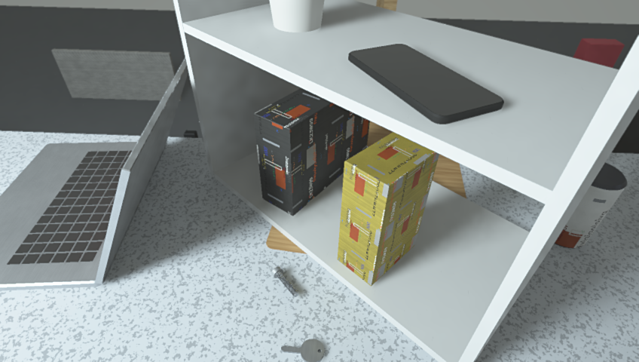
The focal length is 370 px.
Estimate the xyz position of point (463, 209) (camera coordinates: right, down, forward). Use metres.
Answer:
(0.231, 0.045, 0.596)

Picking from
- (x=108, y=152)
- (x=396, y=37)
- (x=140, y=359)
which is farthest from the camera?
(x=108, y=152)

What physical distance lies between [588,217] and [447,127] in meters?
0.350

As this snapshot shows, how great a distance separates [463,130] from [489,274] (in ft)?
0.935

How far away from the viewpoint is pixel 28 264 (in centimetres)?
49.9

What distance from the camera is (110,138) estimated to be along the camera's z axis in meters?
0.759

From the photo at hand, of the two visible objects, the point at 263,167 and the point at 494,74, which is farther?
the point at 263,167

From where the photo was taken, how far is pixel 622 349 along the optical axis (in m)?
0.435

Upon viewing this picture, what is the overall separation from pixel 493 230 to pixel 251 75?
45.5 cm

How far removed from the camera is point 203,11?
509mm

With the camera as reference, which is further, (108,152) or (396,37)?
(108,152)

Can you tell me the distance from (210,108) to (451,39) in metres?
0.366

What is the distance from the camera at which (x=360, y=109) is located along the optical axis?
332 millimetres

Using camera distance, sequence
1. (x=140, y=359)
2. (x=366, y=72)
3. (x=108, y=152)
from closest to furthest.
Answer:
(x=366, y=72) < (x=140, y=359) < (x=108, y=152)

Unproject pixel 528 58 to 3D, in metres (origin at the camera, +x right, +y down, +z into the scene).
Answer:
(0.236, -0.138, 0.419)

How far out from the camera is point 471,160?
0.274 meters

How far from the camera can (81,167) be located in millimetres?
661

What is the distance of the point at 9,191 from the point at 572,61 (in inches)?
32.71

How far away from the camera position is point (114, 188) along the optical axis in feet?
2.035

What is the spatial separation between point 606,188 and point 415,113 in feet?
1.098

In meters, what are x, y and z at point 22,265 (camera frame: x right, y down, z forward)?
(-0.398, 0.113, 0.497)

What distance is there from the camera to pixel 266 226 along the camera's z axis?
57.7 centimetres
